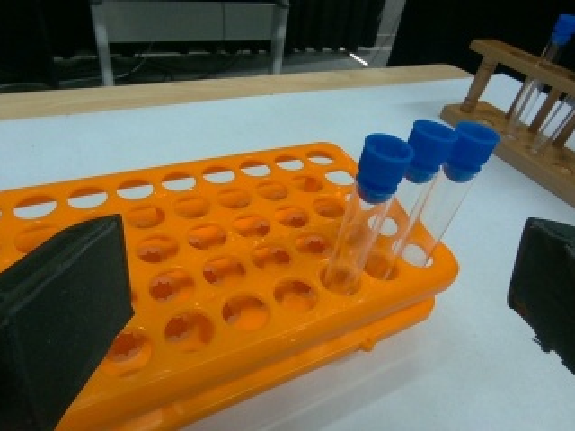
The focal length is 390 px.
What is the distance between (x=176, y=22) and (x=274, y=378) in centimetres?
170.6

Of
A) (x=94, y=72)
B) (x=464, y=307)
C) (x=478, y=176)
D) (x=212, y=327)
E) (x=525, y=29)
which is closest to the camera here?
(x=212, y=327)

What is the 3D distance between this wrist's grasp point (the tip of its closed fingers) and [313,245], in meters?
0.080

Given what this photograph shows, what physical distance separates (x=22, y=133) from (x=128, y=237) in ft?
0.675

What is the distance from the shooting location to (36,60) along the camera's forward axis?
1389mm

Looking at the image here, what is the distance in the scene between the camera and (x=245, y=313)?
15.9 cm

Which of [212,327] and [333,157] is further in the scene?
[333,157]

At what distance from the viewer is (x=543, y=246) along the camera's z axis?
0.077 meters

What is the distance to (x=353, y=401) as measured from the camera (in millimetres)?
181

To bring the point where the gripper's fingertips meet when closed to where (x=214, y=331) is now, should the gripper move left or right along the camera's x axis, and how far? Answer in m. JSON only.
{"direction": "left", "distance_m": 0.035}

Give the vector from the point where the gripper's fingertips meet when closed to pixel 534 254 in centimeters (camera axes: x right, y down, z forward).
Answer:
(4.2, 0.0, -3.4)

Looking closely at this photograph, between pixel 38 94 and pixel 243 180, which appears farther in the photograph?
pixel 38 94

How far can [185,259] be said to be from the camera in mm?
167

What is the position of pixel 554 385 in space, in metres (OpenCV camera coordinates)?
(0.138, 0.088, 0.202)

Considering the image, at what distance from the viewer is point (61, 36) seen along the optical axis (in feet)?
5.917

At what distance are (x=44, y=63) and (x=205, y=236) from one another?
1.566 m

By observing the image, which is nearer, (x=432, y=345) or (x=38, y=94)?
(x=432, y=345)

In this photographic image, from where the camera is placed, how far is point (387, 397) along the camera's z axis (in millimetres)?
184

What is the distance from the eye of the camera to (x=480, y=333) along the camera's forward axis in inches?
8.71

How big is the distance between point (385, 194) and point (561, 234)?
6.2 cm

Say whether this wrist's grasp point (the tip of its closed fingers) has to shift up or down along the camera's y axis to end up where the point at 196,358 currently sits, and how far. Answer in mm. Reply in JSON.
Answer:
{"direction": "down", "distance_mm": 42}

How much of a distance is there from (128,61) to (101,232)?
2135 mm

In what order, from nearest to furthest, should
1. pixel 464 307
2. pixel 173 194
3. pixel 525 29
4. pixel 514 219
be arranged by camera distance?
pixel 173 194, pixel 464 307, pixel 514 219, pixel 525 29

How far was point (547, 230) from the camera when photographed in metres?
0.077

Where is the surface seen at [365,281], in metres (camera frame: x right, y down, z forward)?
(0.034, 0.029, 0.172)

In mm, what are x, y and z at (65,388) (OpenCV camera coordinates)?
(-37, 29, 64)
